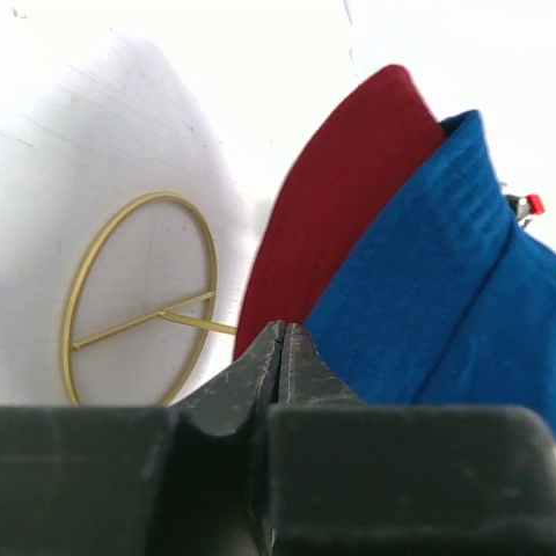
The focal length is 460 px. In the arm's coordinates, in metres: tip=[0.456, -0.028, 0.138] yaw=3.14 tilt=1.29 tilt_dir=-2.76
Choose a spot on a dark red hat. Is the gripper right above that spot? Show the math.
Dark red hat: at (382, 132)
Spot straight below the gripper: (12, 281)
Error right in the picture ≈ 0.078 m
Error up in the picture ≈ 0.050 m
Picture right, in the arm's axes = (cos(yaw), sin(yaw)) = (cos(3.14), sin(3.14)) = (-1.000, 0.002)
Picture up, in the arm's axes = (-sin(yaw), cos(yaw)) = (-0.002, -1.000)
Move = error right × picture right + error up × picture up = 0.078 × (-1.000, 0.002) + 0.050 × (-0.002, -1.000) = (-0.078, -0.050) m
New position = tip + move = (0.456, -0.028) + (-0.078, -0.050) = (0.378, -0.078) m
Length of the move = √((-0.078)² + (-0.050)²) = 0.093 m
Lined up (within 0.02 m)? 0.093 ≥ 0.02, so no
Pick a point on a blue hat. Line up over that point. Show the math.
Blue hat: at (462, 312)
Spot straight below the gripper: (12, 281)
Error right in the picture ≈ 0.049 m
Error up in the picture ≈ -0.011 m
Picture right, in the arm's axes = (cos(yaw), sin(yaw)) = (cos(3.14), sin(3.14)) = (-1.000, 0.002)
Picture up, in the arm's axes = (-sin(yaw), cos(yaw)) = (-0.002, -1.000)
Move = error right × picture right + error up × picture up = 0.049 × (-1.000, 0.002) + (-0.011) × (-0.002, -1.000) = (-0.049, 0.011) m
New position = tip + move = (0.456, -0.028) + (-0.049, 0.011) = (0.407, -0.017) m
Length of the move = √((-0.049)² + 0.011²) = 0.050 m
Lined up before moving (within 0.02 m)? 0.050 ≥ 0.02, so no
